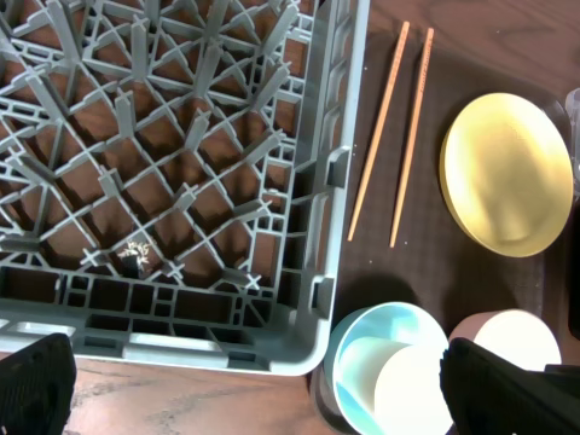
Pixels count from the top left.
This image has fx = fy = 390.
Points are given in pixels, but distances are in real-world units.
The straight-line distance between point (265, 367) and point (338, 392) is 11.4 centimetres.
Depth comparison of point (15, 282) and point (236, 106): the farther is point (236, 106).
Measured from the camera, point (473, 184) is 45.4 centimetres away.
The straight-line distance between point (473, 184) and point (150, 378) is 38.8 centimetres.
Between point (518, 260) and point (338, 392), the lens is nearest to point (338, 392).
Between point (236, 106) and point (518, 260), the distance is 36.7 centimetres.
Out of point (150, 378) and point (265, 367), closest to the camera is point (265, 367).
